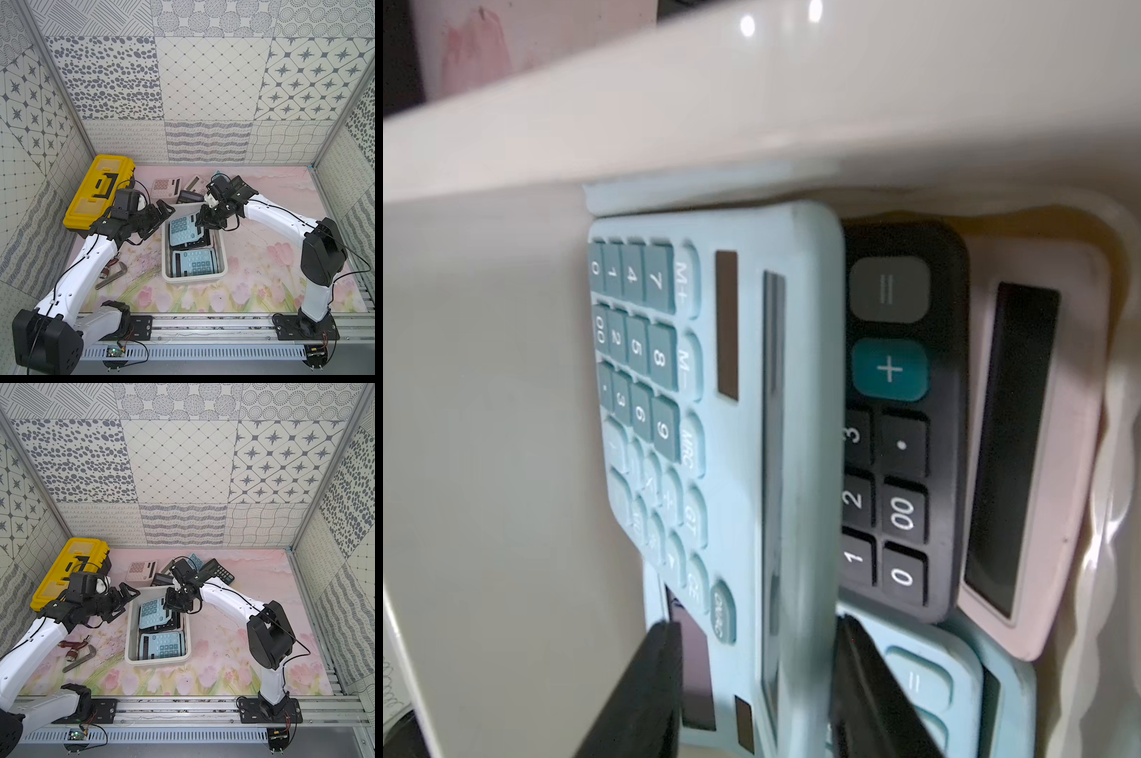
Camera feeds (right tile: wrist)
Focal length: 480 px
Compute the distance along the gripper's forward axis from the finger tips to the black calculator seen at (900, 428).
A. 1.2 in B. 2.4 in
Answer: B
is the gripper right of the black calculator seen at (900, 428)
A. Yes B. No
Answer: B
